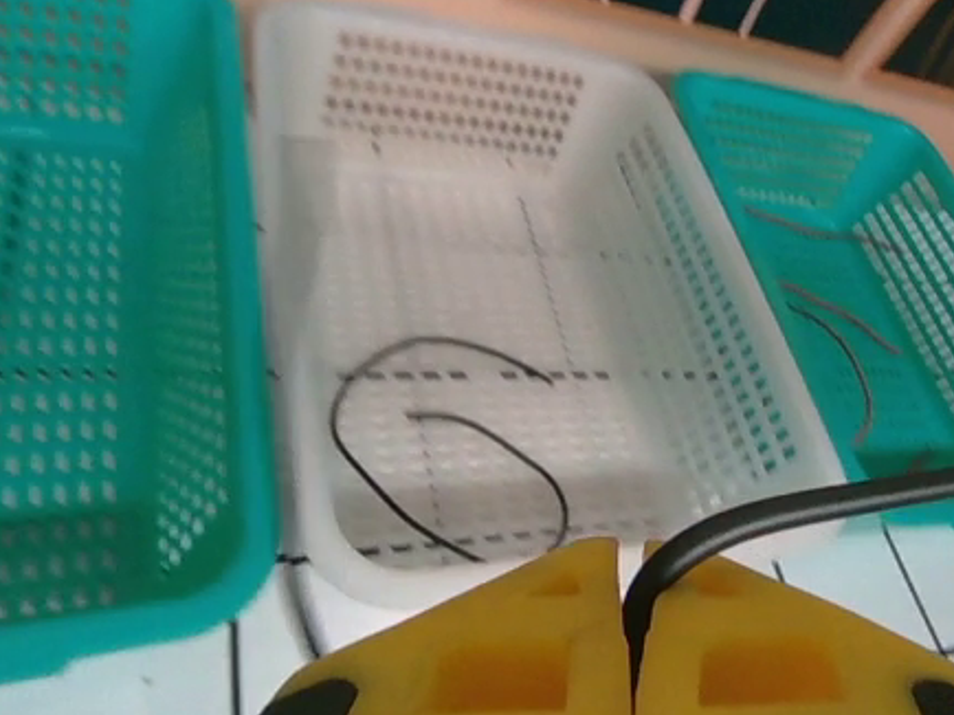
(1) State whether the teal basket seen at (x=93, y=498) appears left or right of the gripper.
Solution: left
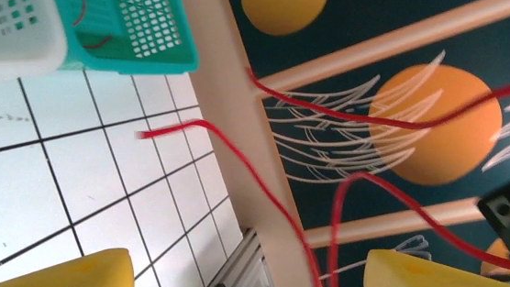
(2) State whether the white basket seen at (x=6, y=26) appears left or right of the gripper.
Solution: left
